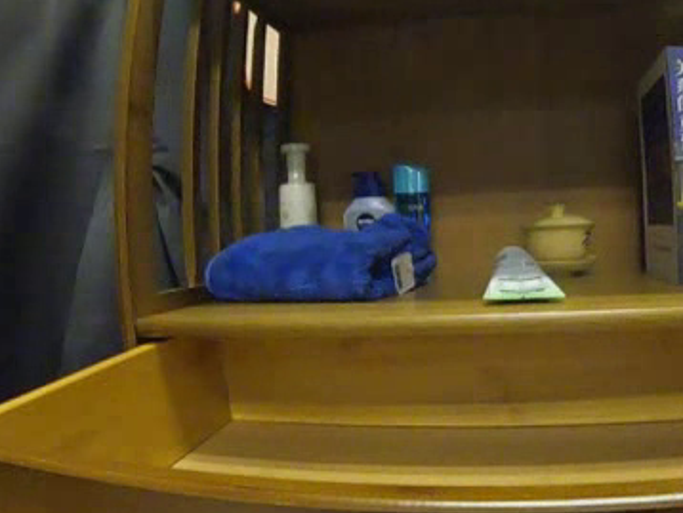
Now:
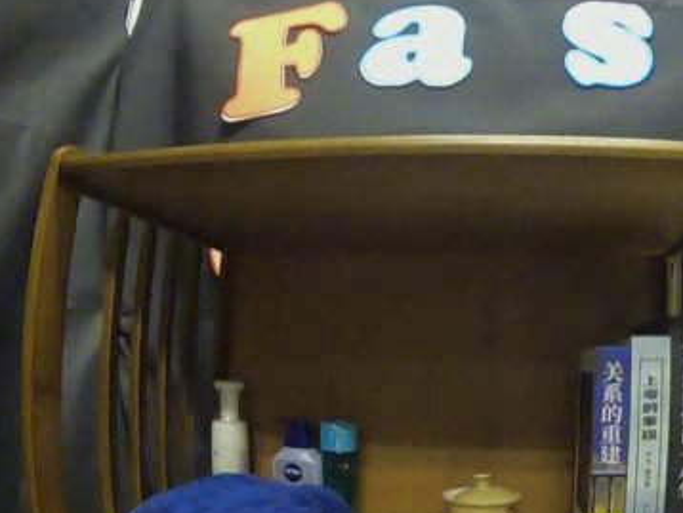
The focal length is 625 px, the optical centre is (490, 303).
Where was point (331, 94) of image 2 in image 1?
out of view
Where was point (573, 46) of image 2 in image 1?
out of view
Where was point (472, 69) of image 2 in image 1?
out of view
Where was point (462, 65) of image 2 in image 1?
out of view
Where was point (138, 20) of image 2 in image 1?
out of view
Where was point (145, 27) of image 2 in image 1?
out of view
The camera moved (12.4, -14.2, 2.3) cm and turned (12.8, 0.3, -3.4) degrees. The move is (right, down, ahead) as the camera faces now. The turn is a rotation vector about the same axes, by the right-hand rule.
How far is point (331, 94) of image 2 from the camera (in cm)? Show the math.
Same point in image 1: out of view, so can't triangulate
Depth by eye: about 140.7 cm
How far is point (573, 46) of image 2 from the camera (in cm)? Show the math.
Same point in image 1: out of view, so can't triangulate
Depth by eye: about 140.6 cm
